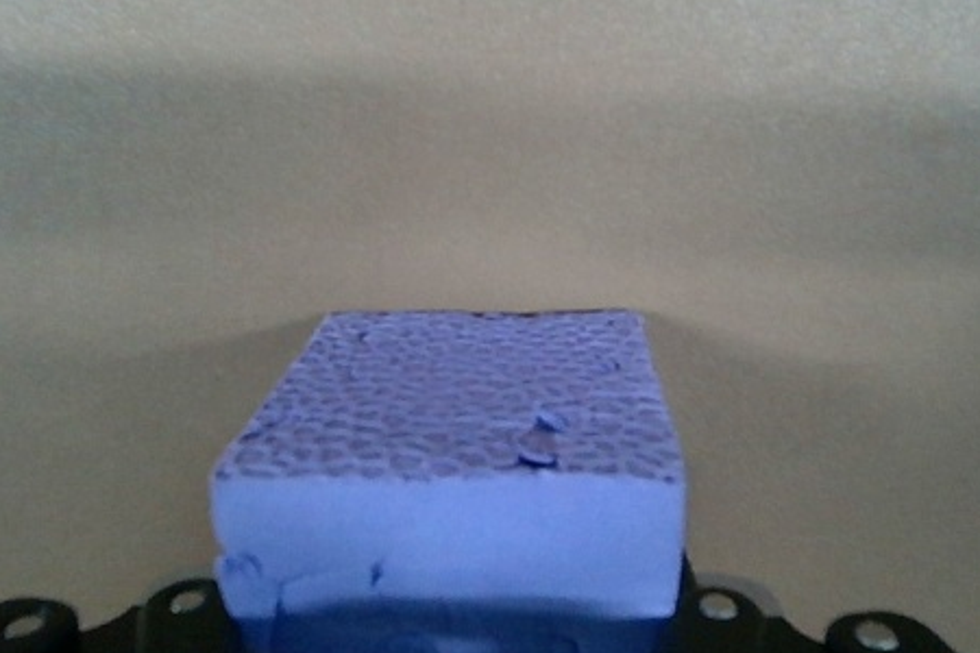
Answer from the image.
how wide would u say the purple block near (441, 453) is The purple block near (441, 453): about 6 centimetres.
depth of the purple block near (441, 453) The camera is 11 centimetres from the purple block near (441, 453).
